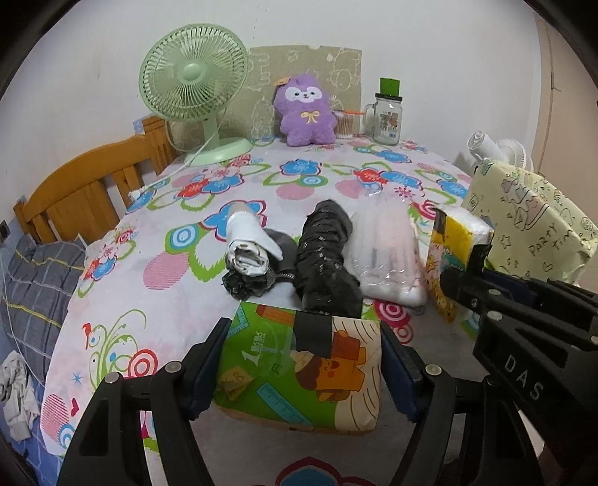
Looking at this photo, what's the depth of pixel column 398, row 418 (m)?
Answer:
0.105 metres
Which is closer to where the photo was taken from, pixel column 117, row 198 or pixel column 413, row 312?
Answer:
pixel column 413, row 312
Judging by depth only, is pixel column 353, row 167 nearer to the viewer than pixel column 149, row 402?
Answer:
no
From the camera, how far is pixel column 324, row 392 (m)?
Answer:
0.080 metres
